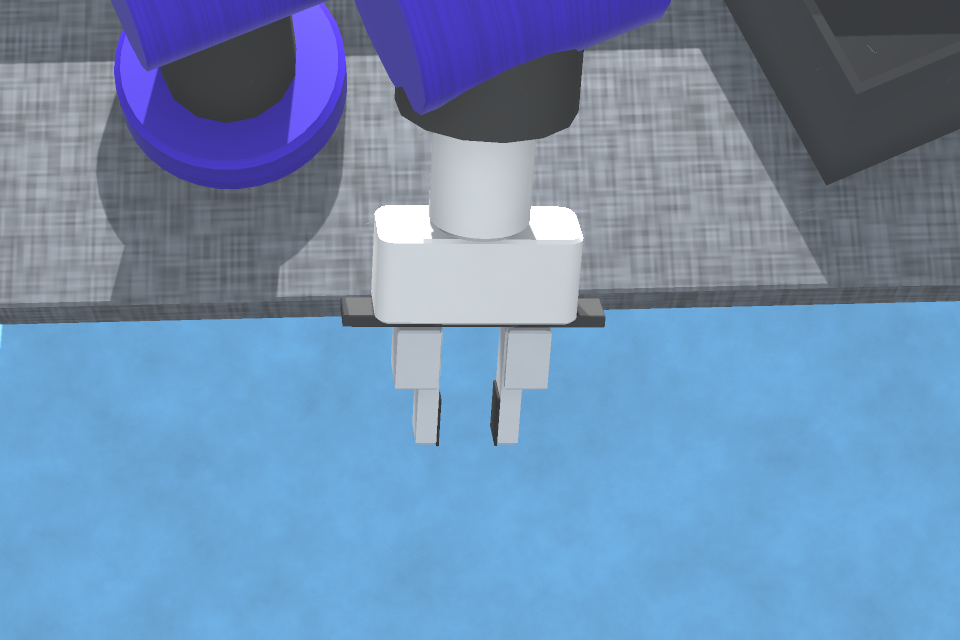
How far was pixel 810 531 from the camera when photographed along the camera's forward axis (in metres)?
2.10

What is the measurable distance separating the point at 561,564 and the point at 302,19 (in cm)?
73.6

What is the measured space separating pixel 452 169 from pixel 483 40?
0.08m

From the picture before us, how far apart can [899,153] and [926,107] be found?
5.6 centimetres

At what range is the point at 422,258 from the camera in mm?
1100

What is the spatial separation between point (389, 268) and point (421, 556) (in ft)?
3.33

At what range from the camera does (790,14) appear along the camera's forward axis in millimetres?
1425

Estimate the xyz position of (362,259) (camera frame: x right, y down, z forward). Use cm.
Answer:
(-6.8, -3.5, 146.6)

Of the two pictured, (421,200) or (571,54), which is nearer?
(571,54)

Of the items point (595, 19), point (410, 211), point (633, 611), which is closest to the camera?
point (595, 19)

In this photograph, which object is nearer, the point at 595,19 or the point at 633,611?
the point at 595,19

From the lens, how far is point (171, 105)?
4.798 ft

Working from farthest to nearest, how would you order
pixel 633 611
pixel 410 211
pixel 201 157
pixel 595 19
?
pixel 633 611 > pixel 201 157 > pixel 410 211 > pixel 595 19

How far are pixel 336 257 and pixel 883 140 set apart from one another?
0.32 m

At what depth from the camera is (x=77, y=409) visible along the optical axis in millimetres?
2136

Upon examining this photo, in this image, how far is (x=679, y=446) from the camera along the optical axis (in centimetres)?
212.9

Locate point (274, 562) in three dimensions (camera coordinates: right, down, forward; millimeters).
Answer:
(-170, 200, 2089)

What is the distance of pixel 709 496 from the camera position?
2.11m

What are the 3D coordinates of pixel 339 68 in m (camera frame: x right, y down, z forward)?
(-0.082, -0.146, 1.473)

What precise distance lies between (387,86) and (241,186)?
0.11m

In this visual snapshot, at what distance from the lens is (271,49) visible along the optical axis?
140.3 centimetres

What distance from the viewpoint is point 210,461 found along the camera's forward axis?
2120 mm
